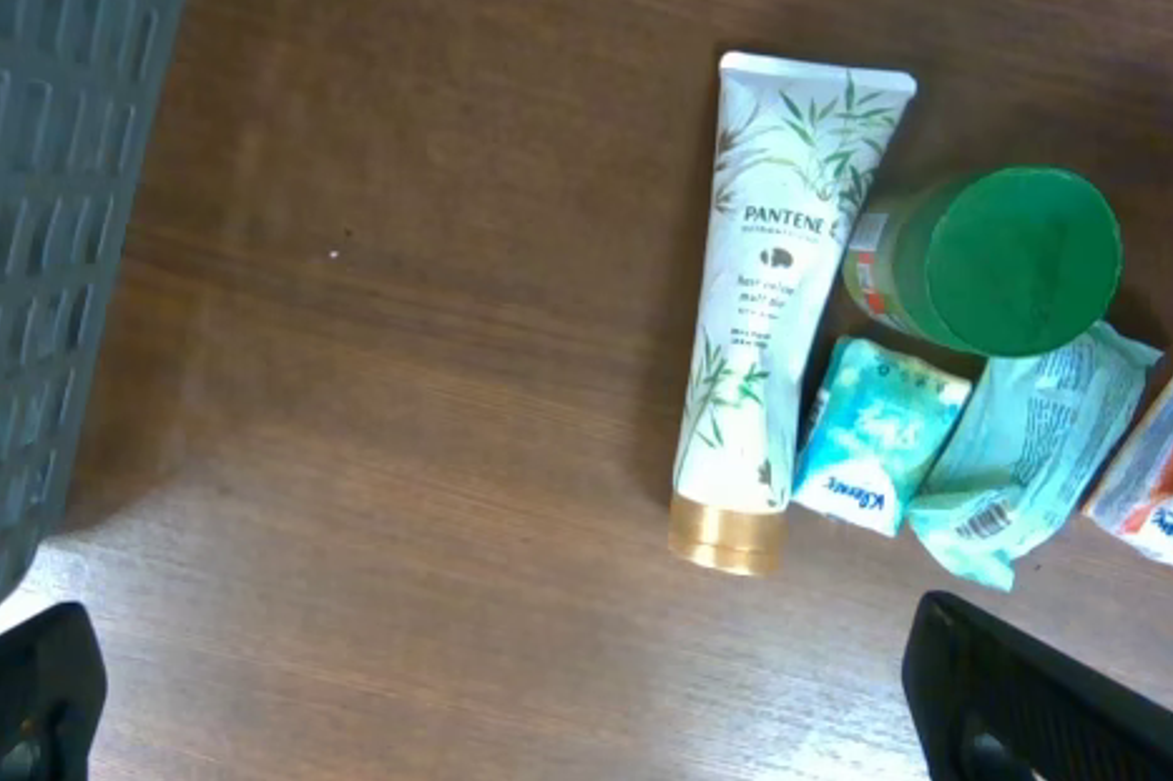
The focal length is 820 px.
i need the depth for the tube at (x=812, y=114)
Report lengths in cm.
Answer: 32.6 cm
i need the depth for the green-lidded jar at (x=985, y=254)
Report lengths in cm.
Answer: 27.4 cm
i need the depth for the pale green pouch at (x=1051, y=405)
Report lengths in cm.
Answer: 32.9 cm
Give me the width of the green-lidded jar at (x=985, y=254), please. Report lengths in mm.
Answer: 59 mm
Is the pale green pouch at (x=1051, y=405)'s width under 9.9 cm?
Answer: Yes
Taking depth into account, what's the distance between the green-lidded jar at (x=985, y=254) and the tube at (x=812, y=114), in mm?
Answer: 91 mm
